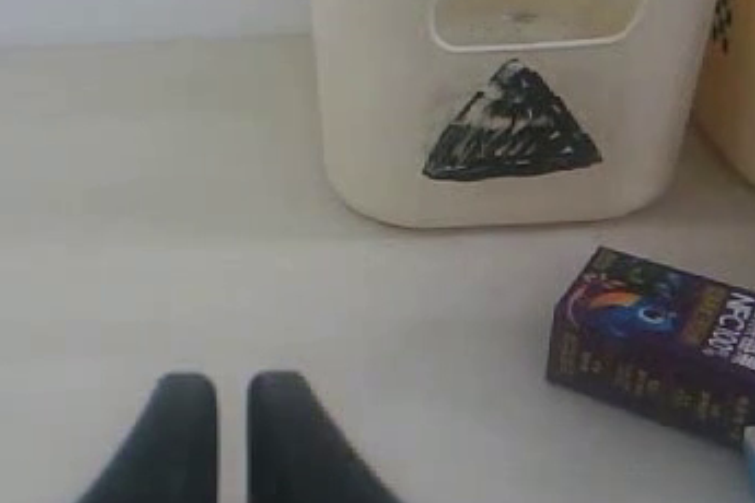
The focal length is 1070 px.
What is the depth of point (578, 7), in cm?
50.5
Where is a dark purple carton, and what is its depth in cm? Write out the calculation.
Pixel: (705, 357)
Edge pixels: (674, 425), (716, 282)
Span in pixels = √((716 − 674)² + (425 − 282)²) = 149 px
True span ≈ 5.4 cm
Distance from the camera = focal length × true span / span in pixels = 1070 × 5.4 / 149 = 38.8 cm
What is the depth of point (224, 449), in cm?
10.8
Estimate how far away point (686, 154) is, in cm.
52.8
